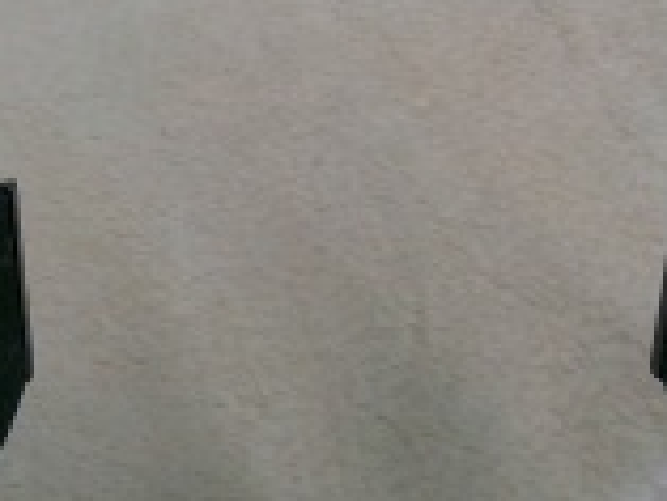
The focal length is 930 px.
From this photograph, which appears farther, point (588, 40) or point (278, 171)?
point (588, 40)

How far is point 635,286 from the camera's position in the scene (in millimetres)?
164

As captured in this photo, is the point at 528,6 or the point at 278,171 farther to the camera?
the point at 528,6

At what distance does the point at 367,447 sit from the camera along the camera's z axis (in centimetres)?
14.5

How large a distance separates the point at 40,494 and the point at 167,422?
0.022 metres

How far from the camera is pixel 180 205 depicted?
0.163 meters

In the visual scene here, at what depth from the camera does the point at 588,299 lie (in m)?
0.162

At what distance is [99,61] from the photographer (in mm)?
178

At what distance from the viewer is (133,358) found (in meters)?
0.148

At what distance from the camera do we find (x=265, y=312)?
0.155 m

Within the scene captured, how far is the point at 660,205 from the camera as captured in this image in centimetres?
17.3

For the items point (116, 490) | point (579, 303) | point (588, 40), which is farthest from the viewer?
point (588, 40)

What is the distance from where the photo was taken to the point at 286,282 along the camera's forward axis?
0.158 metres

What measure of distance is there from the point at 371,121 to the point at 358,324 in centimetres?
4.3

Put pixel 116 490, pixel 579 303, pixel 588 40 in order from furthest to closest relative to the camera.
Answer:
1. pixel 588 40
2. pixel 579 303
3. pixel 116 490

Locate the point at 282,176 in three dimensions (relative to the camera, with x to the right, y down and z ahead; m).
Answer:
(-0.010, -0.014, 0.168)

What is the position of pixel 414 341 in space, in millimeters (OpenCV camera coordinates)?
(13, 15, 155)

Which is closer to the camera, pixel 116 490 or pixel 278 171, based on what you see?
pixel 116 490

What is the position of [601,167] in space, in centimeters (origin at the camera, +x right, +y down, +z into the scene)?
(4.9, -1.6, 17.6)

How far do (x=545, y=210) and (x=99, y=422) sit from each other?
0.086 metres

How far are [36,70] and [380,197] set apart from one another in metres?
0.072

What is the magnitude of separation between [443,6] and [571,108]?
0.112 feet

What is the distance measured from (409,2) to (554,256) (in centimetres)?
6.3
